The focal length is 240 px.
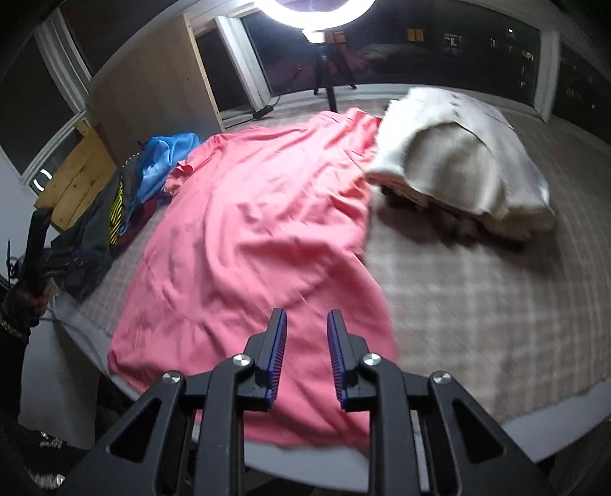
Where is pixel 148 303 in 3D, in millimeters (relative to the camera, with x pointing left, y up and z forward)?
(240, -73, 297)

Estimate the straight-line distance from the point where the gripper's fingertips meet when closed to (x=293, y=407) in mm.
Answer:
125

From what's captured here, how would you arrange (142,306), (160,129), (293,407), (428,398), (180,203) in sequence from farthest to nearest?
1. (160,129)
2. (180,203)
3. (142,306)
4. (293,407)
5. (428,398)

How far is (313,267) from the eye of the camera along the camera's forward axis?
269 mm

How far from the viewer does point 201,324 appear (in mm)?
265

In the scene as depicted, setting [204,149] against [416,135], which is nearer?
[416,135]

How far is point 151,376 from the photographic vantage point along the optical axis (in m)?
0.231

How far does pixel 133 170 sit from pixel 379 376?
63.4cm

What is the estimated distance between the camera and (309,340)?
0.768 feet

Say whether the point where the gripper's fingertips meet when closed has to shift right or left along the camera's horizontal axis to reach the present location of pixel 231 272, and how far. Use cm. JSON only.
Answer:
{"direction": "left", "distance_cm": 9.5}

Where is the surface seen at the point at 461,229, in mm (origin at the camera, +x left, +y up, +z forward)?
(-193, 32, 245)

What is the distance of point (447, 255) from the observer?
9.40 inches

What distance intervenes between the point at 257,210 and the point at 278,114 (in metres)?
0.367

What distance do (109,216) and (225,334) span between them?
443mm

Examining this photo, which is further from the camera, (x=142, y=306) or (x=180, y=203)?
(x=180, y=203)

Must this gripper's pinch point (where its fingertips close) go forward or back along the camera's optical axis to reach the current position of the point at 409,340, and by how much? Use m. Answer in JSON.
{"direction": "forward", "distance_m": 0.079}

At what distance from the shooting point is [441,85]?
428 mm

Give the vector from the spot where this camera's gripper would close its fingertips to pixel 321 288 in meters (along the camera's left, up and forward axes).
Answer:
(-0.016, 0.000, 0.128)

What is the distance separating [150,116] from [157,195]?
1.155 feet

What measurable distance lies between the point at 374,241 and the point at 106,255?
0.562 meters

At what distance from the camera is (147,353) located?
0.800 ft

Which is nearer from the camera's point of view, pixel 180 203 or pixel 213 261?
pixel 213 261

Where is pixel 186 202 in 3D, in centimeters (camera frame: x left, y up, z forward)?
(23.1, 10.4, 40.9)

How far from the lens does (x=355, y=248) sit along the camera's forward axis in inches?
10.41

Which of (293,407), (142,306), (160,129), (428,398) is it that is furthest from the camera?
(160,129)

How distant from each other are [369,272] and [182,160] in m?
0.476

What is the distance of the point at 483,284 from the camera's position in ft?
0.669
